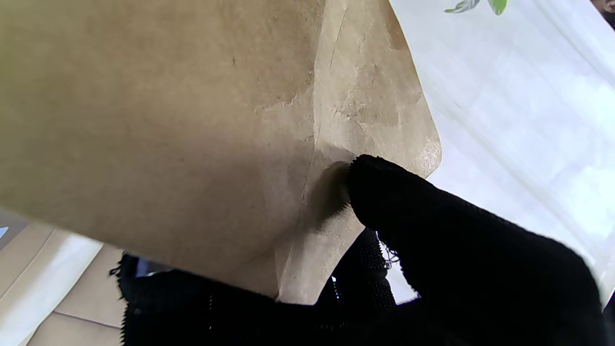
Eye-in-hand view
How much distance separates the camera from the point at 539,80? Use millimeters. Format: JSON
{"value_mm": 681}

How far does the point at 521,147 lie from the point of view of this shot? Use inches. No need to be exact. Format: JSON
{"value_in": 25}

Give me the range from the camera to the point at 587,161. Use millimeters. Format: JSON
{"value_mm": 693}

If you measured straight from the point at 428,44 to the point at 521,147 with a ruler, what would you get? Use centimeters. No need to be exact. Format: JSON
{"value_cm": 34}

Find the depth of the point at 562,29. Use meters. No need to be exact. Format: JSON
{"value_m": 0.73}

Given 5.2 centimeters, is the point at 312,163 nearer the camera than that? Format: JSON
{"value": false}

